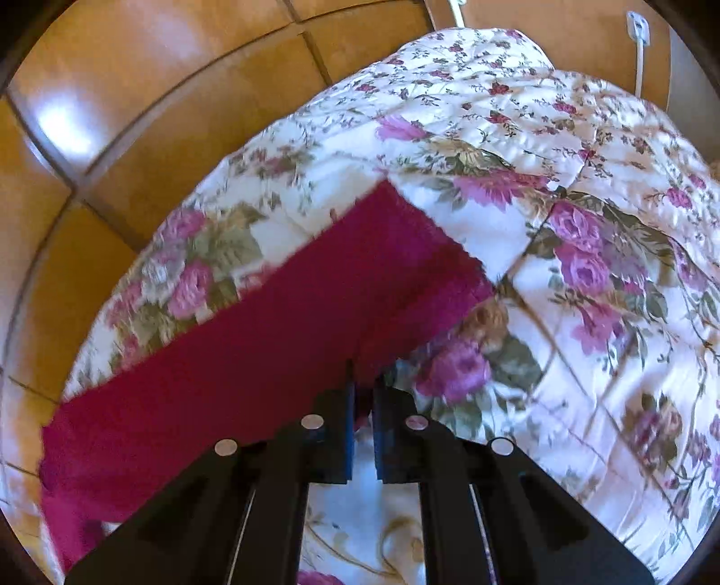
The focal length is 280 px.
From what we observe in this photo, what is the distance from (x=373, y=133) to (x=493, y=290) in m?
0.186

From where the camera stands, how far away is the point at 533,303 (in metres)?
0.118

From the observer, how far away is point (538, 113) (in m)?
0.189

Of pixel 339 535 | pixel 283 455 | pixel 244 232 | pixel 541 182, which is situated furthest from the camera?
pixel 244 232

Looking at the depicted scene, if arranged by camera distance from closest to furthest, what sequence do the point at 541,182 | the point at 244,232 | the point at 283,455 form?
the point at 283,455 < the point at 541,182 < the point at 244,232

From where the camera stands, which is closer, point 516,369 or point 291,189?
point 516,369

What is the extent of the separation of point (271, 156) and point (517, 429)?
0.306 metres

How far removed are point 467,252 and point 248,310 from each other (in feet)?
0.434

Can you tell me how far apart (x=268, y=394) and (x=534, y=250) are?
162 millimetres

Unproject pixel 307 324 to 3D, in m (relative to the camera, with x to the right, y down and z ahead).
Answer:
(-0.027, 0.011, 0.144)

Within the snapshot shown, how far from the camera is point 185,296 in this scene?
0.647 ft

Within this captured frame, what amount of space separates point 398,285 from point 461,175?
100mm

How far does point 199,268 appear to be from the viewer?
20.6 centimetres

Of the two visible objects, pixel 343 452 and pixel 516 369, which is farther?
pixel 516 369

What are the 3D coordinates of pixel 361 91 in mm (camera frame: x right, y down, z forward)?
(3, -266, 276)

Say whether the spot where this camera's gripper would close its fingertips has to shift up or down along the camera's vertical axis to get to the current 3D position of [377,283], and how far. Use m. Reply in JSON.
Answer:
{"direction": "up", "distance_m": 0.047}

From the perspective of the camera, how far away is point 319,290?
152mm

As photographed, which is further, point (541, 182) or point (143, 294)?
point (143, 294)

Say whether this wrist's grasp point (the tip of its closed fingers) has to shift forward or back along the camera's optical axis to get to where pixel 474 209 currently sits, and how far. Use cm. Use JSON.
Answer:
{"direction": "forward", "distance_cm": 2.3}

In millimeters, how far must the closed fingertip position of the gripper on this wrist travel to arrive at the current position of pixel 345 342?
19

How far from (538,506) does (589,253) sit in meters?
0.139

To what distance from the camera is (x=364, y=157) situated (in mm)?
208

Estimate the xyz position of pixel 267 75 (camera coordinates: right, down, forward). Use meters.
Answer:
(-0.137, -0.339, 0.294)

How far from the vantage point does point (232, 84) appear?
10.76 inches

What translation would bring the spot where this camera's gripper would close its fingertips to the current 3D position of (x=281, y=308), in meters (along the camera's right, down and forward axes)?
(-0.045, -0.033, 0.026)

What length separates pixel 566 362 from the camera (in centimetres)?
10.0

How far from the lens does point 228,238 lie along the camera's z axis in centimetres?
21.2
